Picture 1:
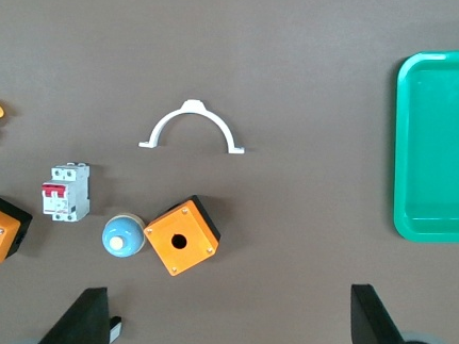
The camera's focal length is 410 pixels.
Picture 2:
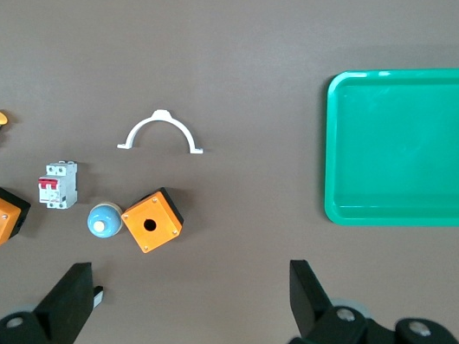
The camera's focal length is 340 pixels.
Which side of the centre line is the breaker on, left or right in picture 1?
left
